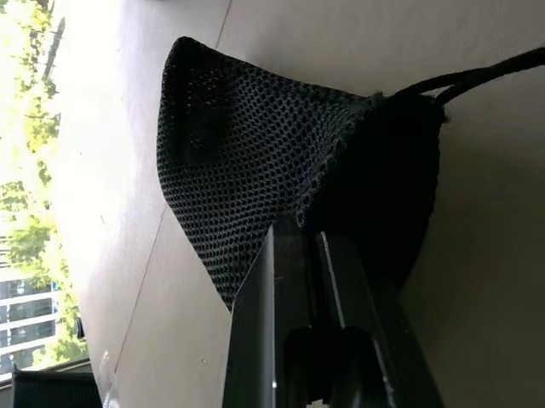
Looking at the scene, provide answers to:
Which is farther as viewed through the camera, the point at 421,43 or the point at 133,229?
the point at 133,229

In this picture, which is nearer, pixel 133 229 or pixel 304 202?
pixel 304 202

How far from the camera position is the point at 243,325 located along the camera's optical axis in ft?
0.203

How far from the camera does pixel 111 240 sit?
0.370m

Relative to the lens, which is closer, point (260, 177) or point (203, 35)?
point (260, 177)

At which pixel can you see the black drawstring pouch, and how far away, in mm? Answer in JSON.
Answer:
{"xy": [256, 162], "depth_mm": 150}

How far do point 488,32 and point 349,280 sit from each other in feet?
0.309

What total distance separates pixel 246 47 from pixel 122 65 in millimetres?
221

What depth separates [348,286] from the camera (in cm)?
6.3

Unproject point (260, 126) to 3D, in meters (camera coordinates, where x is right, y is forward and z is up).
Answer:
(-0.006, 0.153, 0.036)

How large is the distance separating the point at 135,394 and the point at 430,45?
353 millimetres

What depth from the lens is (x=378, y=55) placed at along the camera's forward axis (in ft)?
0.450

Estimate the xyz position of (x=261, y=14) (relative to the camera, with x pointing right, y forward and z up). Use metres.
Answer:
(-0.007, 0.201, 0.116)

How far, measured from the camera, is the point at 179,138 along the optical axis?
0.608 feet

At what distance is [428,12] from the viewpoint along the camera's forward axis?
0.122 m

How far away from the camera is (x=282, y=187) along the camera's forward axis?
5.37 inches

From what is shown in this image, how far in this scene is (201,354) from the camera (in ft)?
0.737

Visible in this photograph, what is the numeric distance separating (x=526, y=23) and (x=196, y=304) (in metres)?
0.224
